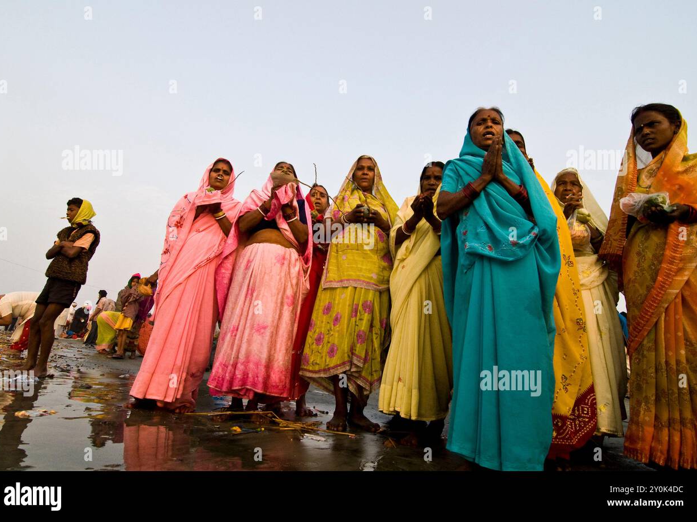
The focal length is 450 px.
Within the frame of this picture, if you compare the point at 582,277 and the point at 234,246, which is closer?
the point at 582,277

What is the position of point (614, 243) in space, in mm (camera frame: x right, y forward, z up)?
(2098, 3570, 139)

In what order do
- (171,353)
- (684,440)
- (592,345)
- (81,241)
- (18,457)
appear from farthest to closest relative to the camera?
(81,241) → (171,353) → (592,345) → (684,440) → (18,457)

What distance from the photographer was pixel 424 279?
386 centimetres

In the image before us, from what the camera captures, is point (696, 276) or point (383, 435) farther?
point (383, 435)

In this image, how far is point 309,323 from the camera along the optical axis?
4629 millimetres

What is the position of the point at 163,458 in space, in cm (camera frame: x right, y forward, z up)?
(-106, 256, -113)

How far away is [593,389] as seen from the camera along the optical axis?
10.5 feet

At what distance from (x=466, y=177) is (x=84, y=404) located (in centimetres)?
398

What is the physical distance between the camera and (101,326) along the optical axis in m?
11.9

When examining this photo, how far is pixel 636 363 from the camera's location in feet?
10.4

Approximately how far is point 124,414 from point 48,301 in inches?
116

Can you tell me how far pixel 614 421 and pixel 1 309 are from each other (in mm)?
12491

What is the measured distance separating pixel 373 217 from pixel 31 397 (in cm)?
369

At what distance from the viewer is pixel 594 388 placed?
3.30m

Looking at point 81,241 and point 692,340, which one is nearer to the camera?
point 692,340

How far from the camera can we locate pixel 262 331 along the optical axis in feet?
13.8

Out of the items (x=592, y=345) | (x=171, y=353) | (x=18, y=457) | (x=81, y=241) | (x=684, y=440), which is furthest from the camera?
(x=81, y=241)

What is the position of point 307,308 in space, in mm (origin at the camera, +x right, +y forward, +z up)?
(-435, 4703, -499)

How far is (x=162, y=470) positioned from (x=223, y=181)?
3.32 meters

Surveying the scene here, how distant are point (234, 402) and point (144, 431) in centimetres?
127

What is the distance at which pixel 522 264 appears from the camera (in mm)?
2884

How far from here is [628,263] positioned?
11.3 ft
